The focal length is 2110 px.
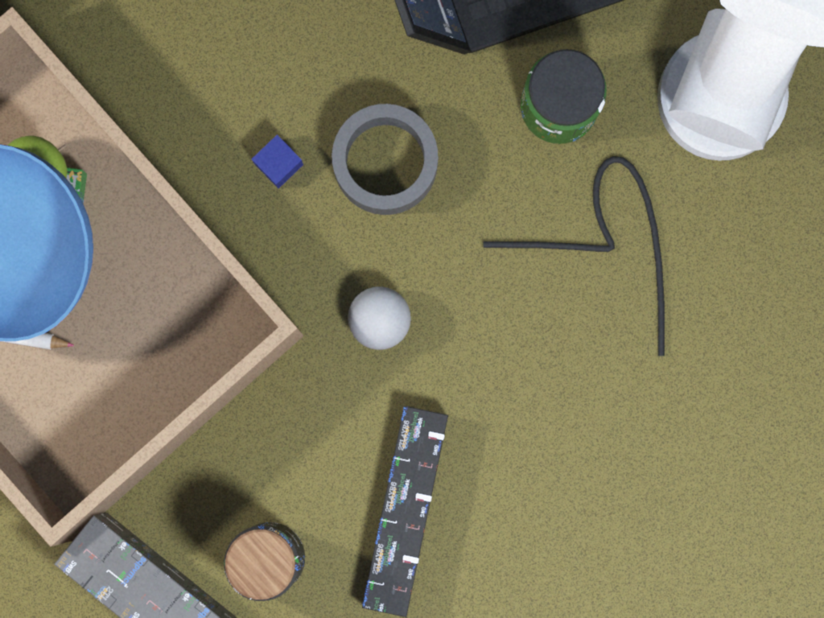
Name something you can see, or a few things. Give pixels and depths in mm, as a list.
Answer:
- ball (379, 318): 1995 mm

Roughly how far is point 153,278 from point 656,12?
0.56 m

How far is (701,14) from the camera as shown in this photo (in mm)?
2077

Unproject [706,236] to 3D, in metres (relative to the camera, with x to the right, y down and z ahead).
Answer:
(0.289, -0.071, 2.061)

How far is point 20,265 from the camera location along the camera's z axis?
6.509 feet

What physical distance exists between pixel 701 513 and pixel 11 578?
0.67m

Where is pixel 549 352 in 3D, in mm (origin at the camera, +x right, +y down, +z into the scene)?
(134, 43, 2053)

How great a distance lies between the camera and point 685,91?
1.95 m

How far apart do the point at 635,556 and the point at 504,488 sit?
0.467ft

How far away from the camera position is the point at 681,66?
2038 mm

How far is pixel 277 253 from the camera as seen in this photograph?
2060 mm

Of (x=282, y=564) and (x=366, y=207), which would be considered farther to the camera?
(x=366, y=207)

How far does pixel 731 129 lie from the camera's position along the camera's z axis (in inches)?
76.27

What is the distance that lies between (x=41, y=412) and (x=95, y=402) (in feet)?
0.17

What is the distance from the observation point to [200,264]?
2056 millimetres

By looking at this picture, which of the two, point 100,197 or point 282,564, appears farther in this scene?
point 100,197

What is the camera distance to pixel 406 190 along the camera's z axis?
6.614ft
